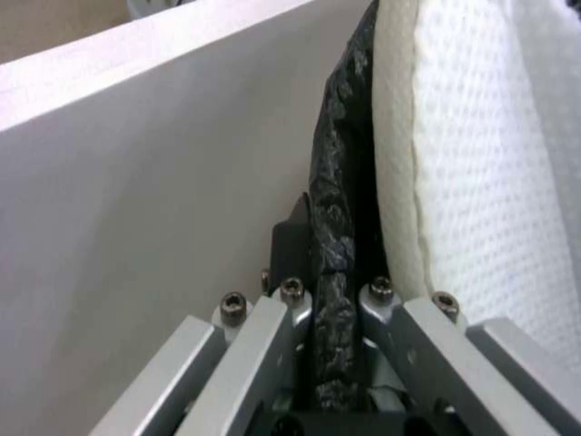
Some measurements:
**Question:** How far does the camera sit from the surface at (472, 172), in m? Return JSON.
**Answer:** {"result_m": 0.126}

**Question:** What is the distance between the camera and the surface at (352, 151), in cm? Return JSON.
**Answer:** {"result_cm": 12.0}

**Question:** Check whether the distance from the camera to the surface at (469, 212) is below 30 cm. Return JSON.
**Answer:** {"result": true}

